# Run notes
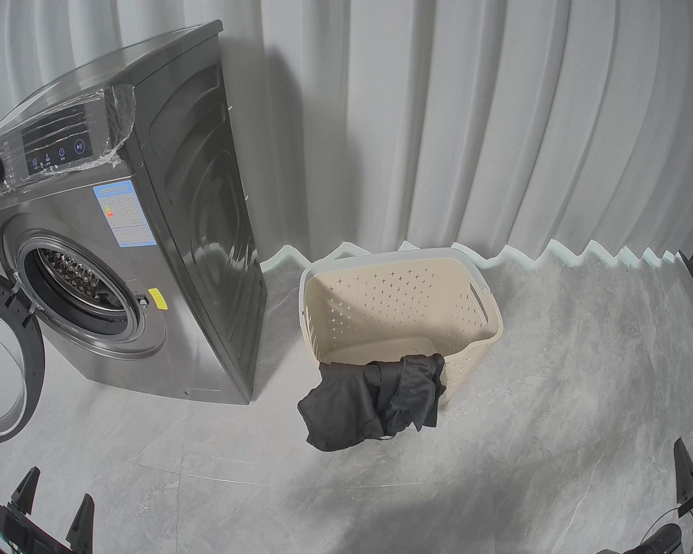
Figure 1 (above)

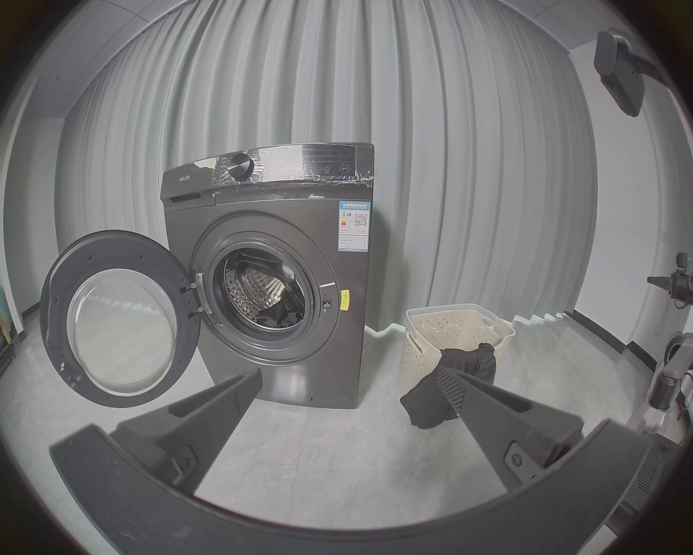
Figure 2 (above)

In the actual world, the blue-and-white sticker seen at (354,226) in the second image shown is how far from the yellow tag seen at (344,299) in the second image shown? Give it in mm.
179 mm.
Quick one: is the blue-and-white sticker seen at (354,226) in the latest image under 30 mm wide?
No.
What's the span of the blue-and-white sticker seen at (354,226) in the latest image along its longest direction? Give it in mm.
110 mm.
